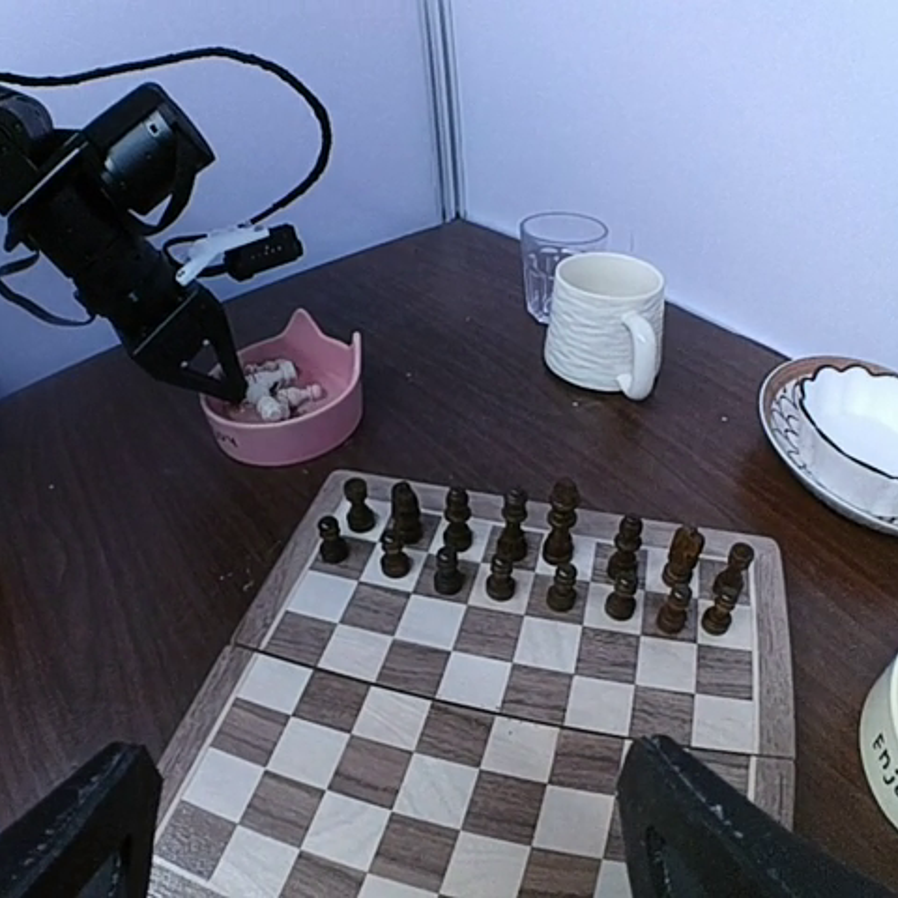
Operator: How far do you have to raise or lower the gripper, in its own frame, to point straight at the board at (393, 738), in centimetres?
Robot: 14 centimetres down.
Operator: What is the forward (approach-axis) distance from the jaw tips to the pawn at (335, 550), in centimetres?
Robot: Around 24 centimetres.
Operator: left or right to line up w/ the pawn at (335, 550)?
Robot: Left.
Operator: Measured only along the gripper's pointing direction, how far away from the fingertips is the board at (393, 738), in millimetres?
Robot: Around 129 millimetres.
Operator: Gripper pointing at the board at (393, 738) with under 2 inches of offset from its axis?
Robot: No.
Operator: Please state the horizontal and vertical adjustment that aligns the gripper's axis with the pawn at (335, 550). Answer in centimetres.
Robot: 3 centimetres left, 11 centimetres down.
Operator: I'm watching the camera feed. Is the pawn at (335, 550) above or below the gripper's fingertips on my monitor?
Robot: Above.
